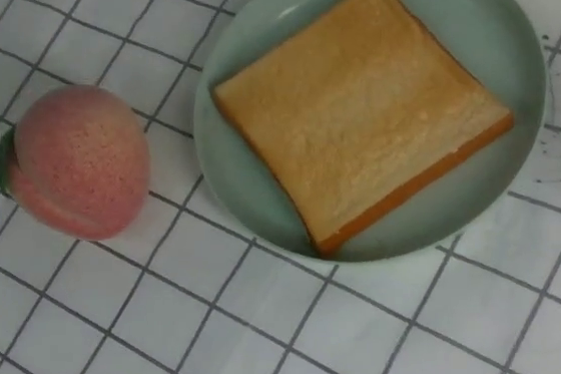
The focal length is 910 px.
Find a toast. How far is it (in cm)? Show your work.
Position in the image: (362, 112)
Endpoints: (272, 172), (445, 49)
Size in pixels = sqrt((445 - 272)^2 + (172 - 49)^2) = 212 px
True size ≈ 11.0 cm
Depth = focal length * true size / size in pixels = 910 * 11.0 / 212 = 47.2 cm
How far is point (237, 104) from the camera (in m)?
0.490
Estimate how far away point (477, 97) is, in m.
0.451
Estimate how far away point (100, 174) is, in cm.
46.7
